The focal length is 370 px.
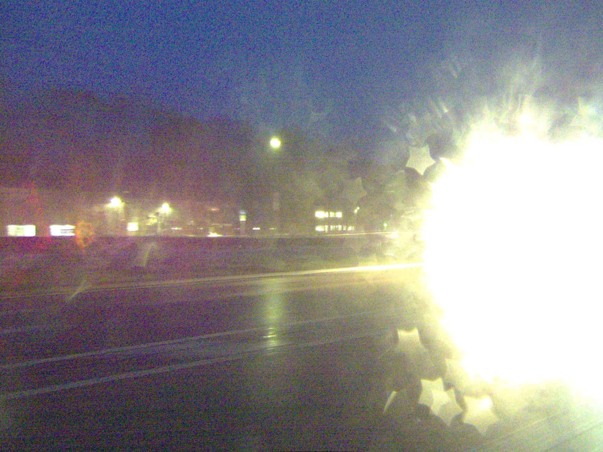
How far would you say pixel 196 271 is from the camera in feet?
35.2

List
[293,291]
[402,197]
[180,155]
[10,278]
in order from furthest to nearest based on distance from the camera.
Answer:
[402,197] → [180,155] → [10,278] → [293,291]

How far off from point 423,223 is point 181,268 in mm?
69357

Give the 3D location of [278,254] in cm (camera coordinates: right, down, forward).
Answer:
(-82, 100, 1381)

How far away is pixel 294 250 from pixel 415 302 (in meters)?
7.95

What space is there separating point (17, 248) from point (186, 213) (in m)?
30.5

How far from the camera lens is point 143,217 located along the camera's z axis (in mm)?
40993

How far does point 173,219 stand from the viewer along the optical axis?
138ft

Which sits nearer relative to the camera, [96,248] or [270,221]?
[96,248]

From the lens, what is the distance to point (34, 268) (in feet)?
31.2

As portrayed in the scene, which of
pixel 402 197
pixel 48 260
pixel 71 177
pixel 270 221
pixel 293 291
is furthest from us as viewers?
pixel 402 197

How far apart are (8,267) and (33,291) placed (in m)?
1.35

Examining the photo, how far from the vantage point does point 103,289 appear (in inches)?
348

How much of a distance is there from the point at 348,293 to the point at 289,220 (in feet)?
143

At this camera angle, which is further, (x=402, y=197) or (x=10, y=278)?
(x=402, y=197)

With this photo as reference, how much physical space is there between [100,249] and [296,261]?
657 centimetres

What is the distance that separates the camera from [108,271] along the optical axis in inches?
397

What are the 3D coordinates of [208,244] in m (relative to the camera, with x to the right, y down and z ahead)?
(-3.86, 0.74, 15.82)

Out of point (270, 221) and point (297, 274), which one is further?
point (270, 221)

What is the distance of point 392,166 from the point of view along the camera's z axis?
78.9 m

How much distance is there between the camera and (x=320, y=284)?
382 inches

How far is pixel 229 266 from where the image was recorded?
1175cm

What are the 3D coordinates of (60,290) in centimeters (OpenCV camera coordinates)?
(-545, 140, 871)
